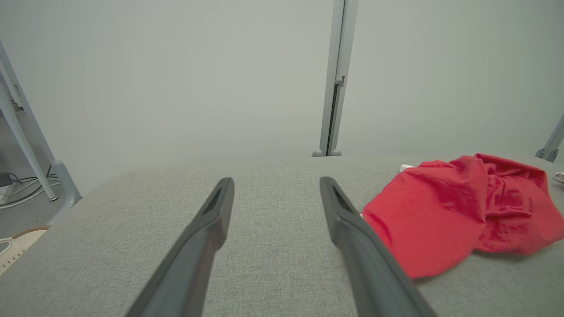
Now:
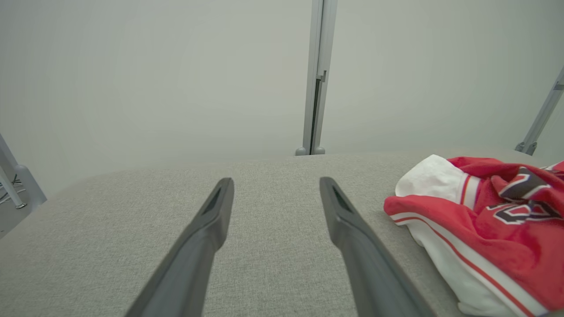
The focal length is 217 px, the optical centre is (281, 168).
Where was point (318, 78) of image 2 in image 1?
[336, 83]
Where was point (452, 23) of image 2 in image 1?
[471, 28]
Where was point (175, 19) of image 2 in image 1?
[204, 28]
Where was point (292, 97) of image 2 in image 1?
[311, 101]
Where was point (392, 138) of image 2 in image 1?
[408, 141]
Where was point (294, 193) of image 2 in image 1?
[317, 190]
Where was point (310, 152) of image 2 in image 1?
[326, 154]
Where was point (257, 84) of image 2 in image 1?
[278, 89]
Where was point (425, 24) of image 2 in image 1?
[443, 30]
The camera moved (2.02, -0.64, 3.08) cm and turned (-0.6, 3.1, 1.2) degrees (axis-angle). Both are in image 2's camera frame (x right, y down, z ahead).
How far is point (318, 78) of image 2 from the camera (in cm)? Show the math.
In image 1: (336, 83)
Lens distortion: small
With the camera's turn undone = (336, 83) rotated by (0.6, -3.1, -1.2) degrees = (322, 80)
Shift in x = 322 - 318 = 4 px, too small to triangulate
Depth ≈ 69.2 cm
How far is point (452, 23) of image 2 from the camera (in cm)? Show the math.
In image 1: (471, 28)
Lens distortion: too large to triangulate
Depth ≈ 64.2 cm
